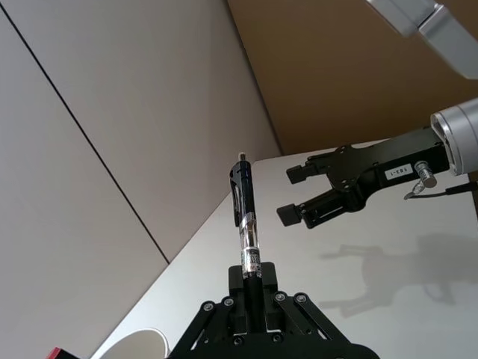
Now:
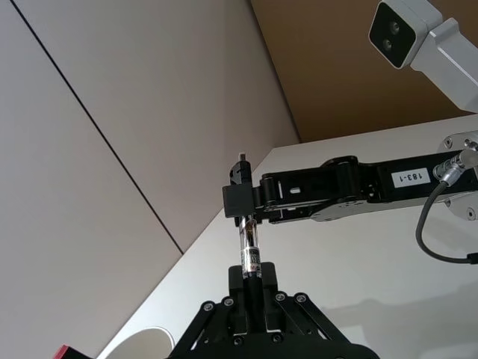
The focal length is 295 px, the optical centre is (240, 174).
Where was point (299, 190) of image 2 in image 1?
moved
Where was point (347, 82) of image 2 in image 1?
[326, 97]
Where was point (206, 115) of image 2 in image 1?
[192, 125]
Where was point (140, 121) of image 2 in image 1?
[128, 129]
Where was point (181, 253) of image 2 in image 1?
[167, 263]
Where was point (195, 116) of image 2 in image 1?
[181, 126]
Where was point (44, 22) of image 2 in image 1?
[34, 29]
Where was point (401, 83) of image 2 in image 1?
[375, 98]
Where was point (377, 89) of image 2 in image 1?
[354, 103]
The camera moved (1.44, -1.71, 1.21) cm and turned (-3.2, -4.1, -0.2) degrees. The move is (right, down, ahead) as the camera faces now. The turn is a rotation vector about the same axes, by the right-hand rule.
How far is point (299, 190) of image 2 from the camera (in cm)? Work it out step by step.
Same point in image 1: it moved, so can't triangulate
Depth ≈ 15.7 cm
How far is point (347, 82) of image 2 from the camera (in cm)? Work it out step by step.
Same point in image 1: (326, 97)
Lens distortion: small
Corrected for the turn = (326, 97) rotated by (3.2, 4.1, 0.2) degrees = (351, 77)
Parallax in y = 77 − 82 = -5 px, too small to triangulate
Depth ≈ 74.0 cm
